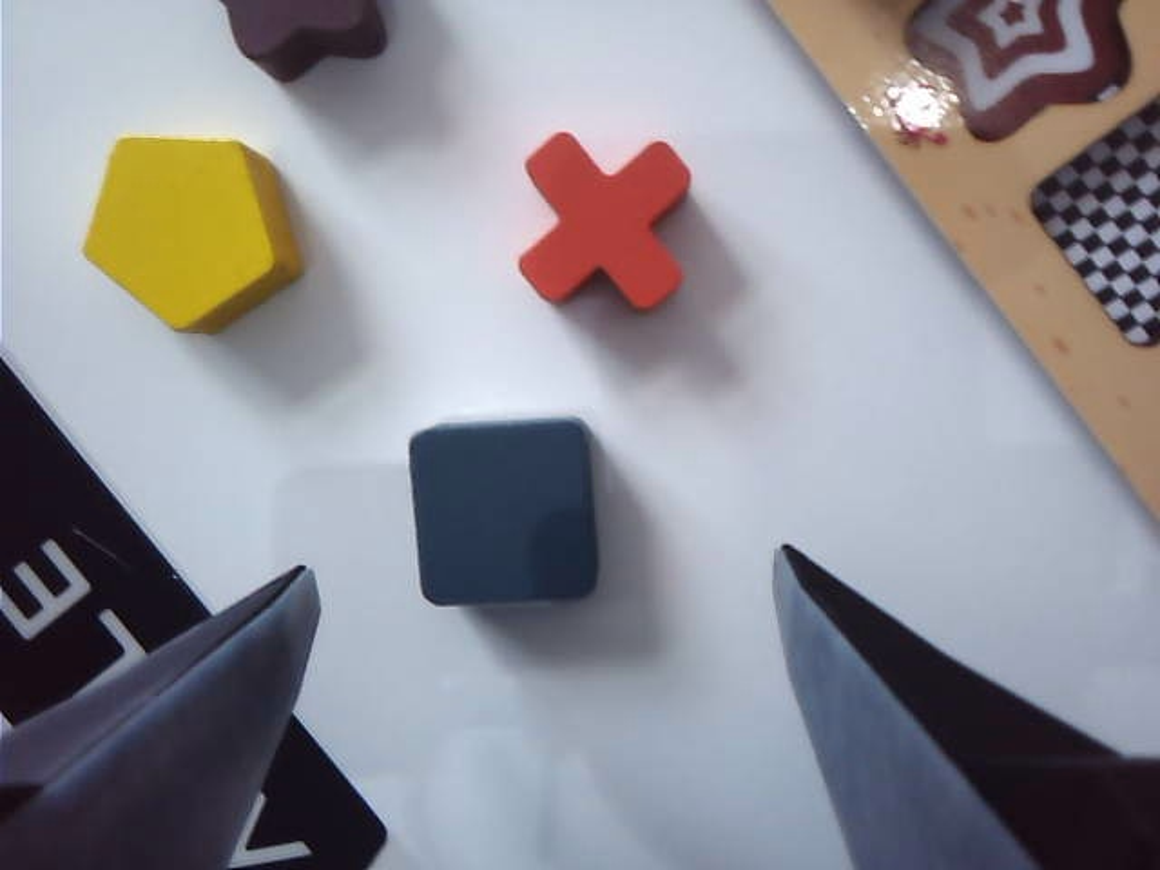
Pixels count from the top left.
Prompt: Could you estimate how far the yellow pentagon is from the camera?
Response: 14.9 centimetres.

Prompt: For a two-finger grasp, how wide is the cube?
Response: 3.3 centimetres.

